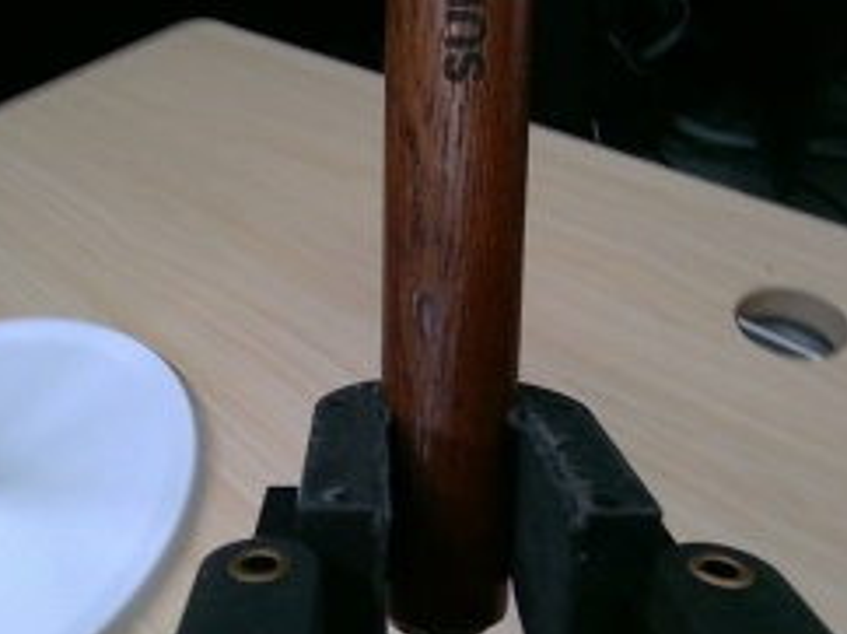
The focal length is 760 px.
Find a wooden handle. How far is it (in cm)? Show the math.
Position in the image: (456, 8)
Edges: (386, 301), (519, 303)
Apparent size = √((519 - 386)² + (303 - 301)²) = 133 px
Physical size ≈ 1.5 cm
Depth = focal length × physical size / apparent size = 760 × 1.5 / 133 = 8.6 cm
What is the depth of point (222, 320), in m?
0.387
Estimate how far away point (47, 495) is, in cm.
30.7
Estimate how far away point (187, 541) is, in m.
0.298
